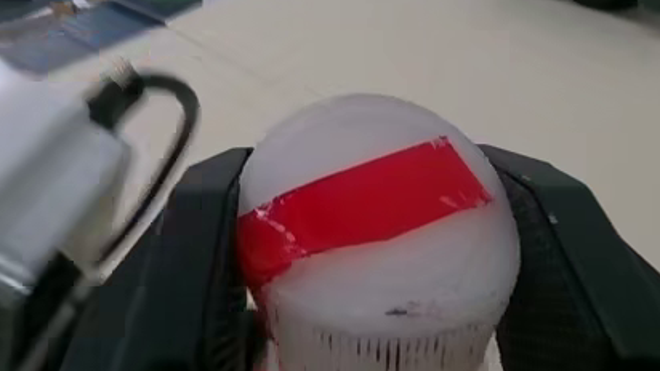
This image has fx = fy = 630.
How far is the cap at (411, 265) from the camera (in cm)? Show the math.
Actual span ≈ 3.2 cm
Edge pixels: (258, 301), (518, 241)
Apparent span = sqrt((518 - 258)^2 + (301 - 241)^2) = 267 px
Distance = focal length * actual span / apparent span = 630 * 3.2 / 267 = 7.6 cm
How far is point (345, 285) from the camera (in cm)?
6.9
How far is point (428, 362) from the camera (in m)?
0.071
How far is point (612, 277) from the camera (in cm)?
6.3
